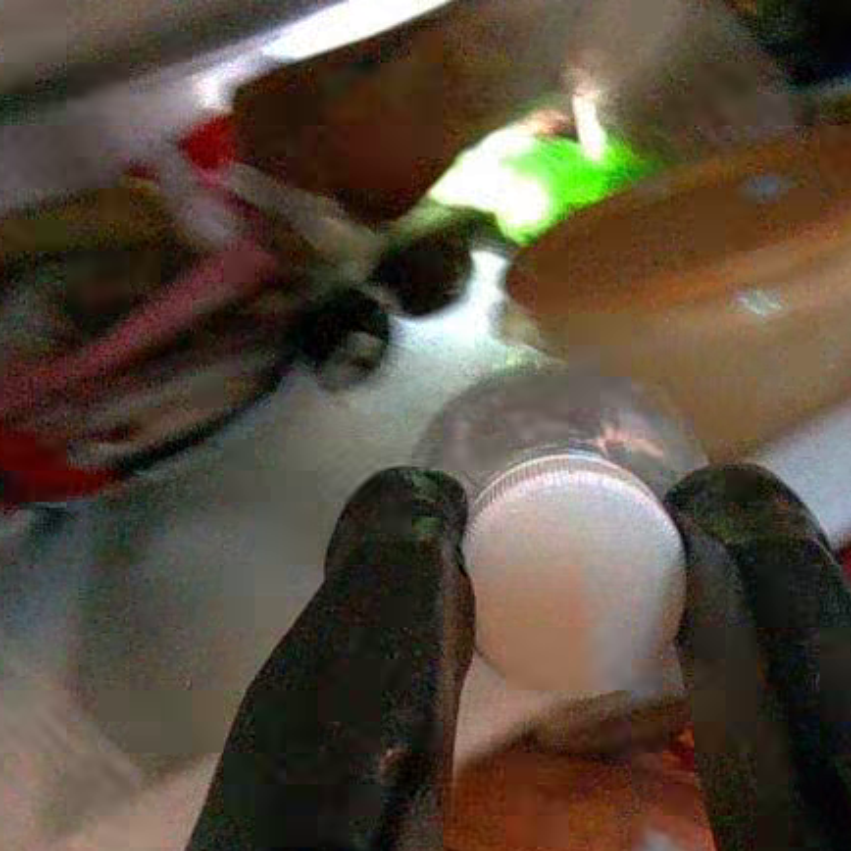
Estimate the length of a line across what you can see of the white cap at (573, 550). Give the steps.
Real span: about 2.8 cm
Opposite edges: (573, 453), (573, 691)
Span in the image = 691 - 453 = 238 px
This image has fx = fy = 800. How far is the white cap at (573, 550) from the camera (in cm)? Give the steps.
Depth = focal length * real span / span in the image = 800 * 2.8 / 238 = 9.4 cm
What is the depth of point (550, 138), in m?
0.446
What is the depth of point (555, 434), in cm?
10.7
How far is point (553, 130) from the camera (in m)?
0.447
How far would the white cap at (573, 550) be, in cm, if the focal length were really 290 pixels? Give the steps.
Depth = focal length * real span / span in the image = 290 * 2.8 / 238 = 3.4 cm
